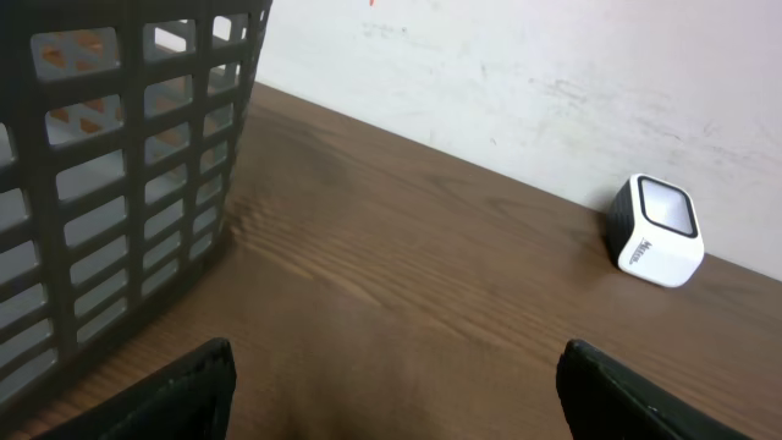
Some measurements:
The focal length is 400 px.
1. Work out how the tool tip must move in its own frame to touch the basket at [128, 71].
Left: 9.1 cm, up: 5.9 cm, forward: 7.5 cm
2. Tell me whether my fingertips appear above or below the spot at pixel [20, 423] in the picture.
Above
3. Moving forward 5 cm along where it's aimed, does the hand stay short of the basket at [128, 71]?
Yes
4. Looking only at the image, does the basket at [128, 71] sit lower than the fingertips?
No
